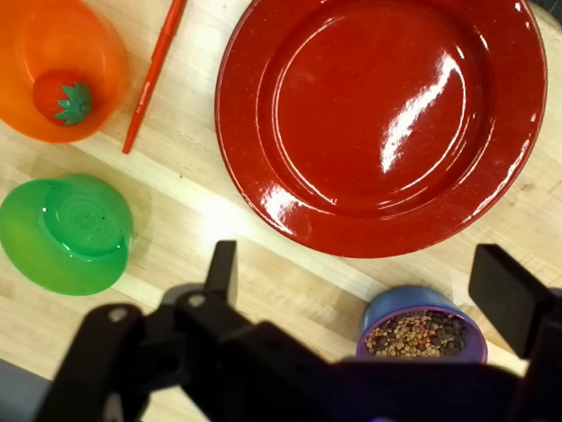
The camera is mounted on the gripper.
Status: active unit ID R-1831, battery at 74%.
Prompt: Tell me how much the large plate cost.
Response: I can't tell what the plate cost from a photo.

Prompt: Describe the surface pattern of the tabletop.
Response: The tabletop has a light wood-grain pattern made up of strips.

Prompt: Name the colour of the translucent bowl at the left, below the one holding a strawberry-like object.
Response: That bowl is green.

Prompt: how far away is the round blue-and-purple bowl at (x=405, y=297) from the camera in this shot
(Unit: m)
Response: about 0.41 m

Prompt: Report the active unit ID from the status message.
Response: The active unit ID is R-1831.

